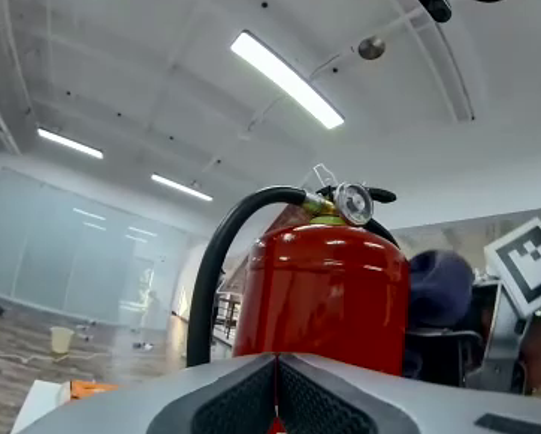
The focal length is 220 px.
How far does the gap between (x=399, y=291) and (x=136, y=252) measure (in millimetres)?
5164

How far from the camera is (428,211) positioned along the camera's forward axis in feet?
7.765

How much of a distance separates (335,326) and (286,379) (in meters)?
0.048

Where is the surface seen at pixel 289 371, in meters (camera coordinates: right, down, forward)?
(0.008, 0.069, 0.087)

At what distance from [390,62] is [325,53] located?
0.729 metres

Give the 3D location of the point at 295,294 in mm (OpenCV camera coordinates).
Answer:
(14, 45, 126)

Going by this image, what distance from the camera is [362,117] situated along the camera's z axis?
9.665ft

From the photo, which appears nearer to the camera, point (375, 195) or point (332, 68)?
point (375, 195)

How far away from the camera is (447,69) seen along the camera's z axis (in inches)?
69.31

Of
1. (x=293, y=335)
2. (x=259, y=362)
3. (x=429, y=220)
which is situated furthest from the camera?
(x=429, y=220)

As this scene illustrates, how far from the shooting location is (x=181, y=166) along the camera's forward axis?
4.791 m

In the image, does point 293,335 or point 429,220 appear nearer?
point 293,335

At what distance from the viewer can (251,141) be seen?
3936 millimetres

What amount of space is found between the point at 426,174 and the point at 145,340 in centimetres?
496.0

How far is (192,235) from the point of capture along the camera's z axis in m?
5.341

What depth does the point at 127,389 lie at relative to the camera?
5.7 centimetres

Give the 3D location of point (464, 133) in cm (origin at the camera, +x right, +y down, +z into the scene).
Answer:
(232.9, -107.4, 219.8)

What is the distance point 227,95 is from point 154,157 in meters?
2.428

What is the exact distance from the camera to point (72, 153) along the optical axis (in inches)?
151.82

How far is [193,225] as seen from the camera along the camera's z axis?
546.5 centimetres

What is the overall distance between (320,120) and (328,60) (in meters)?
0.554

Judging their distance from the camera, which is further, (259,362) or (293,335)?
(293,335)

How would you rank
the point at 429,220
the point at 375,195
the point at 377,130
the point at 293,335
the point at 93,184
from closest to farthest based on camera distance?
the point at 293,335, the point at 375,195, the point at 429,220, the point at 377,130, the point at 93,184
